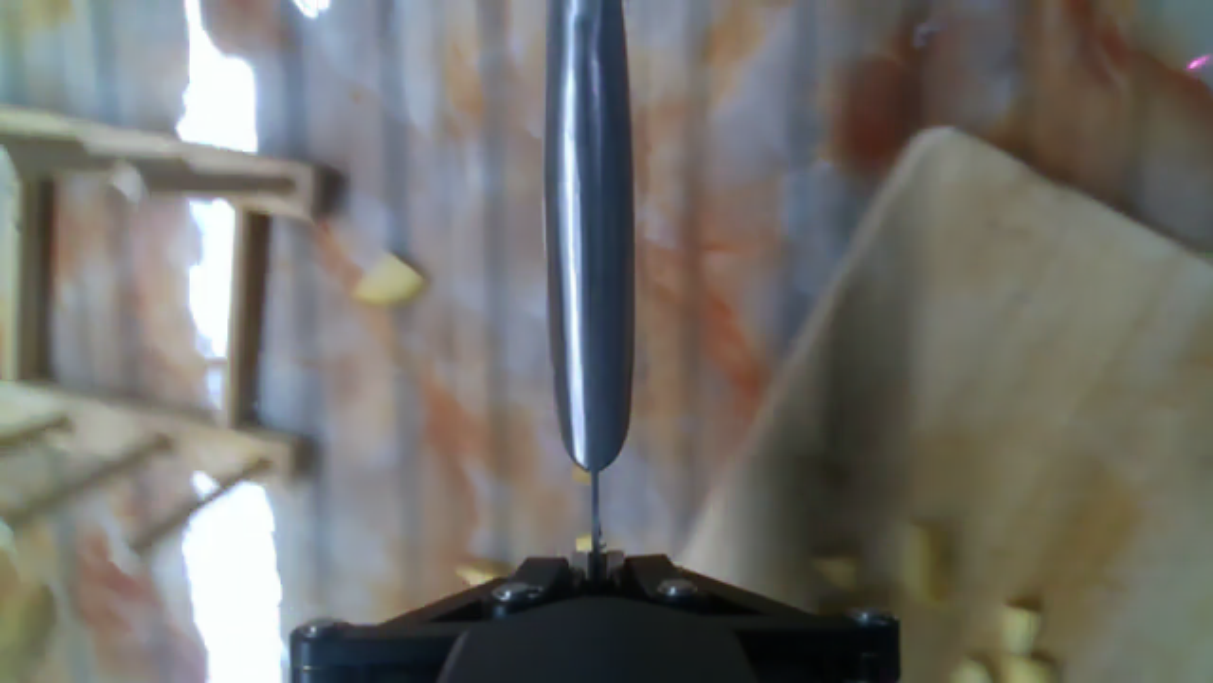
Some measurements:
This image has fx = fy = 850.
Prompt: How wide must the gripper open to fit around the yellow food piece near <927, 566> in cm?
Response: 1.9cm

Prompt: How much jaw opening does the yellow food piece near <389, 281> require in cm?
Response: 2.2cm

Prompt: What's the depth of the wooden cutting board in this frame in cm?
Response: 32.2cm

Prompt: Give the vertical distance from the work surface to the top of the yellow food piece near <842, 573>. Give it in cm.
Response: 1.6cm

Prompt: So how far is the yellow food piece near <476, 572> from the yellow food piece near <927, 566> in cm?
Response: 18.2cm

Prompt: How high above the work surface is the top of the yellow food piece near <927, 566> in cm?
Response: 1.6cm

